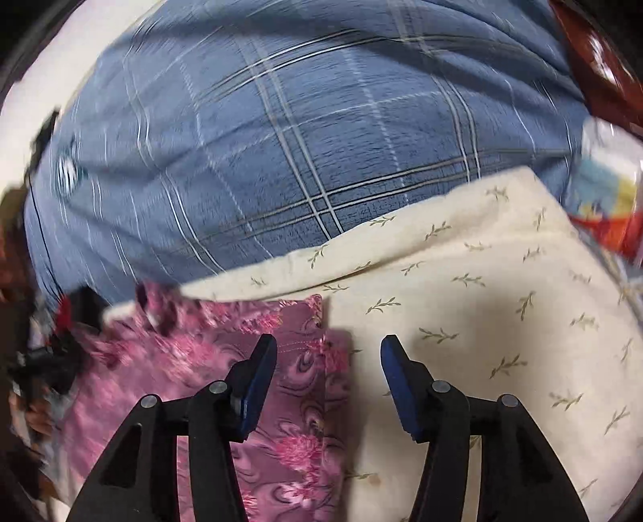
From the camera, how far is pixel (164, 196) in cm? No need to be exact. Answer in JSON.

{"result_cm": 23}

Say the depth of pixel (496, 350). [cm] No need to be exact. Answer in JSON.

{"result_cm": 12}

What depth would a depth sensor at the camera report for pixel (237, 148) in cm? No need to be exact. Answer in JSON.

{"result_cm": 20}

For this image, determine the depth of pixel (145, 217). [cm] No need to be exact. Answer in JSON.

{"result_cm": 24}

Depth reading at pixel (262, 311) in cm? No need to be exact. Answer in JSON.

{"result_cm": 20}

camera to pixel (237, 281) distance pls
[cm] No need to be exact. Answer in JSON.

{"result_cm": 26}

